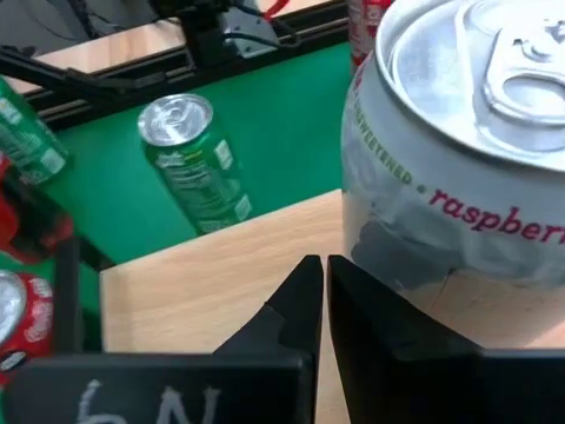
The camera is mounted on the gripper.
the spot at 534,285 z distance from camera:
3.0 in
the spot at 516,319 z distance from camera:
3.7 in
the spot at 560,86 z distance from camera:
2.8 in
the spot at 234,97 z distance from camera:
18.3 in
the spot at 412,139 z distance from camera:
2.9 in
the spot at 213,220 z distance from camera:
13.1 in
